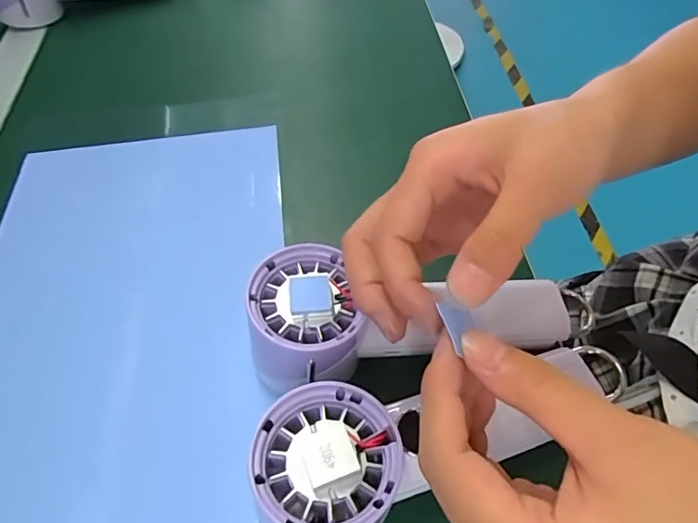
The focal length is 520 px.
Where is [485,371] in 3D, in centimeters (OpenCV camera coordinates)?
(4.7, 3.7, 17.6)

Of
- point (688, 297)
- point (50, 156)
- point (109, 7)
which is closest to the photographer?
point (688, 297)

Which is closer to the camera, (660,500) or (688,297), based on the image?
(660,500)

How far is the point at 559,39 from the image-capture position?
214.6 centimetres

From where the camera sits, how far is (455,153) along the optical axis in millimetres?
202

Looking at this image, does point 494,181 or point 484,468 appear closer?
point 484,468

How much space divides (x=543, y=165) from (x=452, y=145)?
36mm

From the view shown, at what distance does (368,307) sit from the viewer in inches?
8.60

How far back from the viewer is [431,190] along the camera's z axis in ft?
0.672

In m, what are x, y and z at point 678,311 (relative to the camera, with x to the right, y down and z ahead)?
(0.235, 0.035, 0.359)

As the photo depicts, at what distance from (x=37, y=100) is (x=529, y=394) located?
1.534ft

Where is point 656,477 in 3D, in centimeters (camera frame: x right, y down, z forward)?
(9.4, 6.6, 15.6)

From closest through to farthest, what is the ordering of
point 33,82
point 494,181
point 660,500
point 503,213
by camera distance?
point 660,500 < point 503,213 < point 494,181 < point 33,82

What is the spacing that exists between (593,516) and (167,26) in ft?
1.866

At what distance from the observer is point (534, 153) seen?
0.194 meters

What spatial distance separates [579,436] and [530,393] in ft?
0.062

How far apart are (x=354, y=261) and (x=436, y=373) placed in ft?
0.230

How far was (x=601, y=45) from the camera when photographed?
2.170m

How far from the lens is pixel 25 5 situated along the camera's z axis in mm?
518

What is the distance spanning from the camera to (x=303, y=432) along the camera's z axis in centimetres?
22.9

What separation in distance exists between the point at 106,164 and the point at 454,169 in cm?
33.2

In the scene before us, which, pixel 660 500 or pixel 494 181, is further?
pixel 494 181

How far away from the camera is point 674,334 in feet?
1.150
